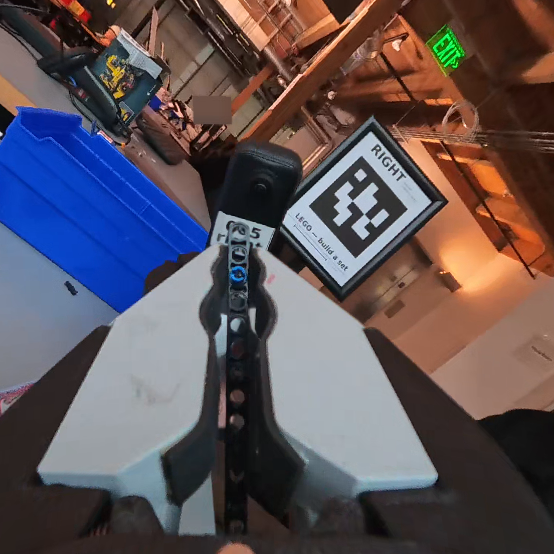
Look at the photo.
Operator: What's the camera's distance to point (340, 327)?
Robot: 9.6 cm
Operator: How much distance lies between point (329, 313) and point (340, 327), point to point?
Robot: 0.6 cm
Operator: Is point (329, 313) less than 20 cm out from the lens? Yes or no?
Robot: yes
